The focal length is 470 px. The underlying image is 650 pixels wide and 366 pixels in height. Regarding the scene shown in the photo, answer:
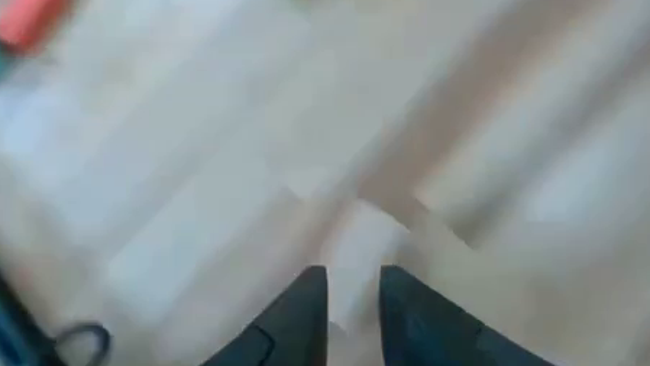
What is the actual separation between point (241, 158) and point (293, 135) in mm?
36

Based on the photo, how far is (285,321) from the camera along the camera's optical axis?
0.075m

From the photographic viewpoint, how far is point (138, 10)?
33.8 cm

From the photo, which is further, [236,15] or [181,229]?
[236,15]

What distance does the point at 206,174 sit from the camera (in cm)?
30.1

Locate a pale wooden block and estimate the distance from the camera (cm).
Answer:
(369, 239), 27.7 cm

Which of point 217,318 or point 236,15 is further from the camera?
point 236,15

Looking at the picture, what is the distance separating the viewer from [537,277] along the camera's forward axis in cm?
26.0

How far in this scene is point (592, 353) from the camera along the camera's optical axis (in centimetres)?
24.7

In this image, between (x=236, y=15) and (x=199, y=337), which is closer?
(x=199, y=337)

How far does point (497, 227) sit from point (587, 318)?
6.7cm

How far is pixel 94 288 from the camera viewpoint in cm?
29.2

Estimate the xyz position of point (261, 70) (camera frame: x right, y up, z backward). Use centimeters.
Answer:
(-4.2, 7.4, -31.3)

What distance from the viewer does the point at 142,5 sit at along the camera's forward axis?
0.338 meters

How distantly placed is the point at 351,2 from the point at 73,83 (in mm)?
202

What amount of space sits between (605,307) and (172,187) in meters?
0.263

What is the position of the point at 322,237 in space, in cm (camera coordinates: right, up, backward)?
(-0.2, -3.3, -28.1)

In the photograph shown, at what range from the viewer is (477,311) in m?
0.260
